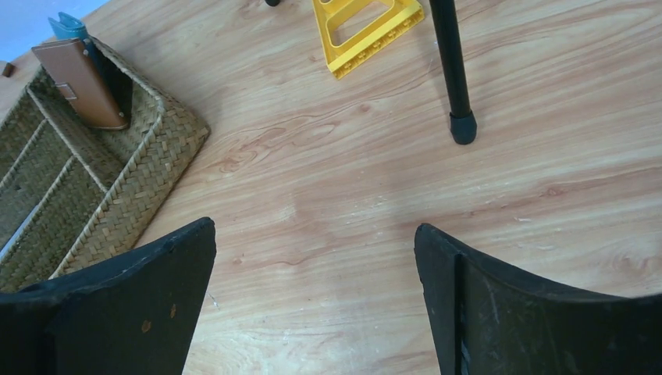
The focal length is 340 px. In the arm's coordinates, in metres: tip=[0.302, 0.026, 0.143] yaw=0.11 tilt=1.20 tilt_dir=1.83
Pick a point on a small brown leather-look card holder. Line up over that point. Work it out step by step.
Small brown leather-look card holder: pixel (67, 62)
Spot straight below the gripper: (383, 252)
Offset right in the image ≈ -0.326 m
Offset up in the image ≈ 0.214 m
Image right, in the arm's axes = (cos(yaw), sin(yaw)) = (cos(0.11), sin(0.11)) = (0.994, 0.110)
Image up, in the arm's axes = (-sin(yaw), cos(yaw)) = (-0.110, 0.994)
Move = offset right × image right + offset up × image up = -0.326 × (0.994, 0.110) + 0.214 × (-0.110, 0.994) = (-0.348, 0.177) m
Goal = tip + move = (0.302, 0.026) + (-0.348, 0.177) = (-0.046, 0.203) m
Length of the move = √((-0.348)² + 0.177²) = 0.390 m
Lined up before the move (within 0.02 m)? 0.390 ≥ 0.02, so no
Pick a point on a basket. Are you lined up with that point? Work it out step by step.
Basket: pixel (104, 202)
Spot straight below the gripper: (383, 252)
Offset right in the image ≈ -0.248 m
Offset up in the image ≈ 0.050 m
Image right, in the arm's axes = (cos(yaw), sin(yaw)) = (cos(0.11), sin(0.11)) = (0.994, 0.110)
Image up, in the arm's axes = (-sin(yaw), cos(yaw)) = (-0.110, 0.994)
Move = offset right × image right + offset up × image up = -0.248 × (0.994, 0.110) + 0.050 × (-0.110, 0.994) = (-0.252, 0.022) m
Goal = tip + move = (0.302, 0.026) + (-0.252, 0.022) = (0.050, 0.048) m
Length of the move = √((-0.252)² + 0.022²) = 0.253 m
Lined up (within 0.02 m)? 0.253 ≥ 0.02, so no
